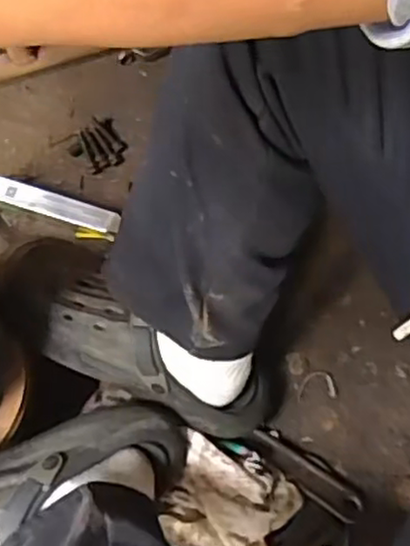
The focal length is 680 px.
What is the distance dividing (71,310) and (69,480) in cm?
14.5

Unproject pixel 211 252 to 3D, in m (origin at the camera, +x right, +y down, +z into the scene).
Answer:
(0.005, -0.017, 0.535)

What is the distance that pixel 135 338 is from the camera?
2.126ft

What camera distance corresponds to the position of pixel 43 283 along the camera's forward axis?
642 mm

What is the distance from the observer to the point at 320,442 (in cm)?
74.4

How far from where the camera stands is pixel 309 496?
0.713 metres

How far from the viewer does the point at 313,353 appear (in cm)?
76.7

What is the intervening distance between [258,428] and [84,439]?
18.6 cm

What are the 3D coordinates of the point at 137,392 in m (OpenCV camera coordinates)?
(-0.068, 0.113, 0.690)

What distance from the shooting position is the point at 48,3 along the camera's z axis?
0.215 m

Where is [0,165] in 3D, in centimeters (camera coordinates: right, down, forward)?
(-26.2, -13.8, 85.4)

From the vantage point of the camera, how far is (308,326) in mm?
773

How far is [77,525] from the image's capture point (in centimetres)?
53.1

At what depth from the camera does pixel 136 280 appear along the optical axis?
23.86 inches

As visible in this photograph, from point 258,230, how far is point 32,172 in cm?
43.7
